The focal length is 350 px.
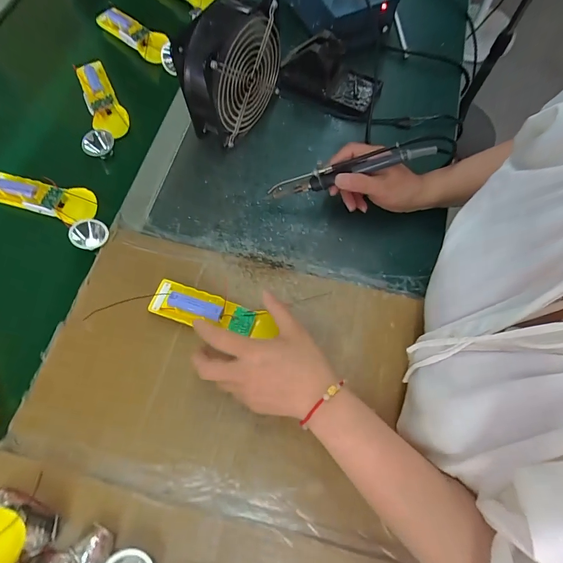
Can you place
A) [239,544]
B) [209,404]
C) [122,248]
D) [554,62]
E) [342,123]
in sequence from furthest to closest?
[554,62]
[342,123]
[122,248]
[209,404]
[239,544]

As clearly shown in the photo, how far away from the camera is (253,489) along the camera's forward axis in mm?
342

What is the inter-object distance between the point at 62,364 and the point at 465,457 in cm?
39.9

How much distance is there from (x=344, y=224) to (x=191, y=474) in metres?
0.340

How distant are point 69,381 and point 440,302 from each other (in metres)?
0.390

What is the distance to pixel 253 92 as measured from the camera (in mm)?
454

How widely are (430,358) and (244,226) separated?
280 mm

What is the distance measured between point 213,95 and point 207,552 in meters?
0.473

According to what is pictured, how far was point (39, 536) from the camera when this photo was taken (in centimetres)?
30.5

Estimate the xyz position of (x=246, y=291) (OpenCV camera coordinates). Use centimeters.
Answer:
(-4.4, 1.3, 42.5)

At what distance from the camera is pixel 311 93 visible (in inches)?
19.70

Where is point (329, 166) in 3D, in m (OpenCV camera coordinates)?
(0.056, -0.135, 0.405)

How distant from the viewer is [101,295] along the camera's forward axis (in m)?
0.415

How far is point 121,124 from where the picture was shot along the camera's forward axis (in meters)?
0.471

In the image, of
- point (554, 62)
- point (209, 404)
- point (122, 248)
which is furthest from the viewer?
point (554, 62)

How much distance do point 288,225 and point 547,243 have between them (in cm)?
29.0

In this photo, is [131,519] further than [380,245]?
No

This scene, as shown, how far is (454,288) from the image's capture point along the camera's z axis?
289 mm

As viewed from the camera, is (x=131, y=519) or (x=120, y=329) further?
(x=120, y=329)

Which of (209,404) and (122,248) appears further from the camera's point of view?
(122,248)

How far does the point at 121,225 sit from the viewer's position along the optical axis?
1.472ft

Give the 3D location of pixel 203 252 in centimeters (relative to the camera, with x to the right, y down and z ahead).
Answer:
(-10.0, -3.7, 44.2)

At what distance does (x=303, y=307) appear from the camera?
16.21 inches
